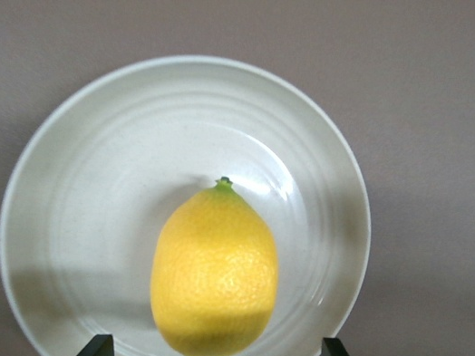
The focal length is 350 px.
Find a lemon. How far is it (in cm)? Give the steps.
Pixel: (214, 272)
Opposite edges: (155, 323), (270, 230)
Size in pixels = √((270 - 155)² + (323 - 230)²) = 148 px
Physical size ≈ 7.0 cm
Depth = focal length · physical size / size in pixels = 350 · 7.0 / 148 = 16.6 cm
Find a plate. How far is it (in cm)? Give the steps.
Pixel: (83, 226)
Opposite edges: (30, 140), (339, 328)
Size in pixels = √((339 - 30)² + (328 - 140)²) = 362 px
Physical size ≈ 20.0 cm
Depth = focal length · physical size / size in pixels = 350 · 20.0 / 362 = 19.3 cm
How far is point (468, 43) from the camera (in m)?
0.232
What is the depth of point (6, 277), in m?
0.166
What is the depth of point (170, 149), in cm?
19.2
